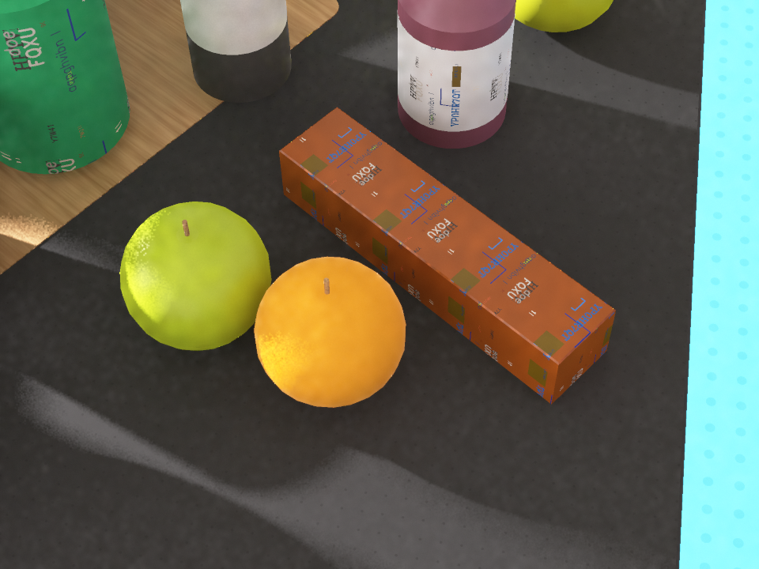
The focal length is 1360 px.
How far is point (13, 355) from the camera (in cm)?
71.2
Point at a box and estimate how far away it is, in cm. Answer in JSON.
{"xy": [447, 254], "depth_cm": 69.7}
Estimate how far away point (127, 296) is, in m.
0.677
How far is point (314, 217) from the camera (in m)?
0.760
